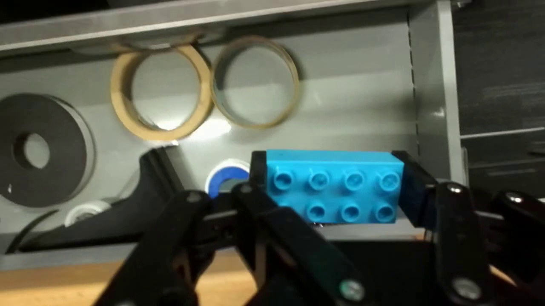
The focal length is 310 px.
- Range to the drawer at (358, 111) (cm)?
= 31.4
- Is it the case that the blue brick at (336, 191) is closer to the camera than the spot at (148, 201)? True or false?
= true
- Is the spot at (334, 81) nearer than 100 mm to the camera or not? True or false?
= false
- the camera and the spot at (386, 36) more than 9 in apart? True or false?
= true
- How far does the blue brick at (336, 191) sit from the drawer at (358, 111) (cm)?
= 18.8
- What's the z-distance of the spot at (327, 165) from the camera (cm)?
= 14.3
